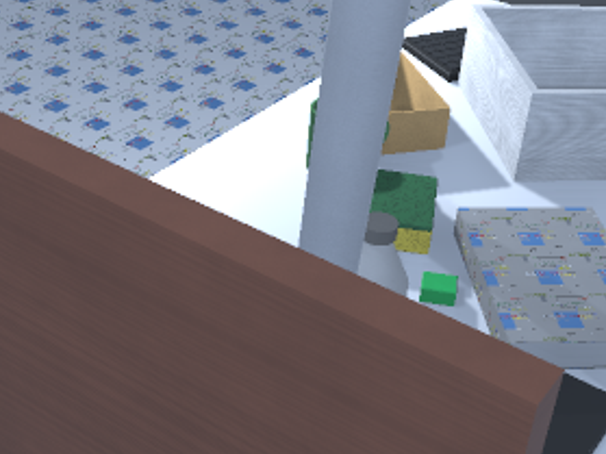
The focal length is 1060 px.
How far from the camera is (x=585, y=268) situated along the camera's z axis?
1090mm

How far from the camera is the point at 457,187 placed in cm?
127.1

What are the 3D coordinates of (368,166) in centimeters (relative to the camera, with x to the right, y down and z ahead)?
(4.0, -3.6, 63.7)

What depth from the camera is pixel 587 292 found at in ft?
3.464

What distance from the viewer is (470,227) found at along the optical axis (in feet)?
3.739

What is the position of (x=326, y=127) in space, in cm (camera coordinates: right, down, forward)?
(1.5, -5.8, 61.9)

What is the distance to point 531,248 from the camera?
1.113 meters

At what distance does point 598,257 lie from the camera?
3.635 feet

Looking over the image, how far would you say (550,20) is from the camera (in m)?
1.454

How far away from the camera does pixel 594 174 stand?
1.304 m
